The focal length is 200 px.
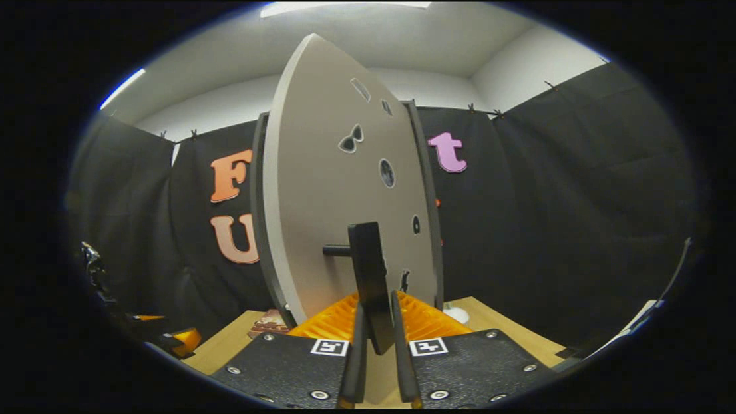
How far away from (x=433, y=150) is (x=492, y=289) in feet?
3.069

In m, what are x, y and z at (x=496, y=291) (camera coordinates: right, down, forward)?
(0.740, 0.539, 0.871)

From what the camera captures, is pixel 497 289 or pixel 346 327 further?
pixel 497 289

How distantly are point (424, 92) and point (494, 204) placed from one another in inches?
41.21

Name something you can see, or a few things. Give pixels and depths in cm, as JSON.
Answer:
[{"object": "door", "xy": [343, 199], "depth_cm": 16.7}]

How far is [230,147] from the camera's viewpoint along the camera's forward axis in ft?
2.877

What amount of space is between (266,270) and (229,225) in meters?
0.728

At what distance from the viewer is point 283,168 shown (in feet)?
0.389

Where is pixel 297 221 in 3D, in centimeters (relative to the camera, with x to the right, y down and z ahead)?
(-4.5, 1.0, 12.3)

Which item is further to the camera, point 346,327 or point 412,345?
point 346,327

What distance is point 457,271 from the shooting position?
0.901 meters

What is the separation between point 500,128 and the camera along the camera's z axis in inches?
38.90

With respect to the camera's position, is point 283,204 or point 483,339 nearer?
point 483,339

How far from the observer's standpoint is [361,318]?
10.1 cm

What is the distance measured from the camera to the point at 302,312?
0.352 feet

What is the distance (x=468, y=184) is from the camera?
93.8cm

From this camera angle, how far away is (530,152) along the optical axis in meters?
0.836

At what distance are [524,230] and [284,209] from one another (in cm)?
124.4
